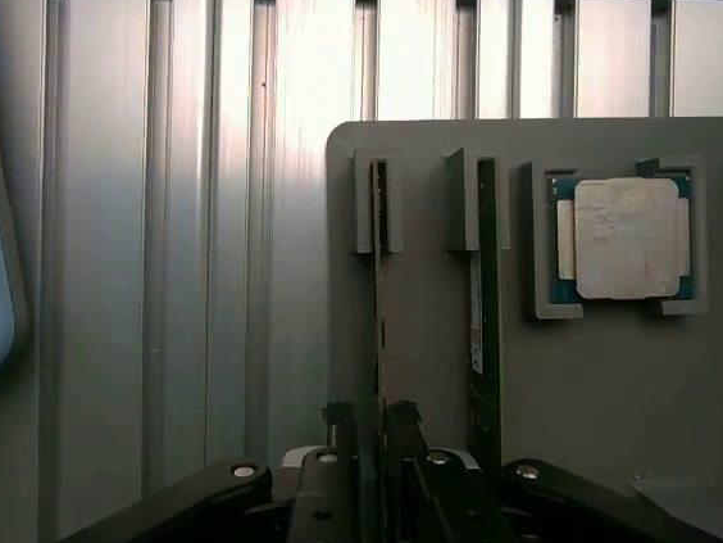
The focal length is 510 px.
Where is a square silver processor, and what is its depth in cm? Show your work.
Pixel: (628, 240)
Opposite edges: (629, 179), (632, 298)
Size in the image = √((632 - 629)² + (298 - 179)²) = 119 px
Actual size ≈ 4.3 cm
Depth = focal length · actual size / size in the image = 510 · 4.3 / 119 = 18.4 cm
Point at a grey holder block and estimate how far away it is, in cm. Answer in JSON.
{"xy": [691, 166], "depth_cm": 18.2}
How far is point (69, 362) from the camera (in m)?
0.192
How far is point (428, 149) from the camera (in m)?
0.192
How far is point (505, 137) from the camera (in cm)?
19.2
